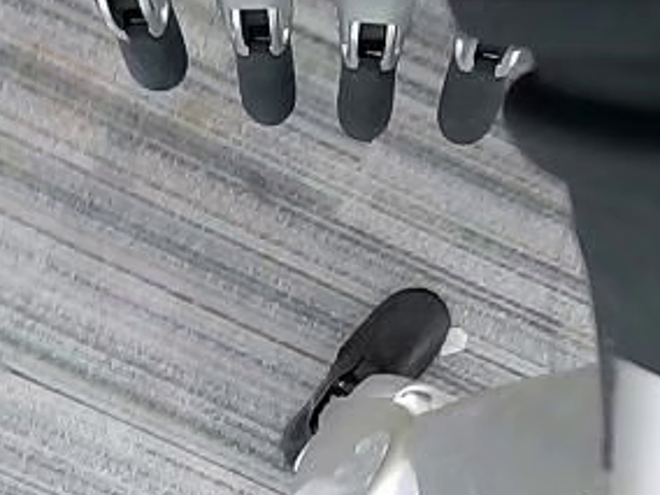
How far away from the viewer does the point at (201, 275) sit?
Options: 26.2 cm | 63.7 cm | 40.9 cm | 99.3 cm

63.7 cm

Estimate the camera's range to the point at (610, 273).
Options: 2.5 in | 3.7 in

2.5 in

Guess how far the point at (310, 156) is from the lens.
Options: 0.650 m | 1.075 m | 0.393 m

0.650 m

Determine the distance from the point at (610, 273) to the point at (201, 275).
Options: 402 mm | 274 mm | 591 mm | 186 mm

591 mm

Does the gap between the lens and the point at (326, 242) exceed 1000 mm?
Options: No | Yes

No

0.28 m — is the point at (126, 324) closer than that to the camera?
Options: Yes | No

No

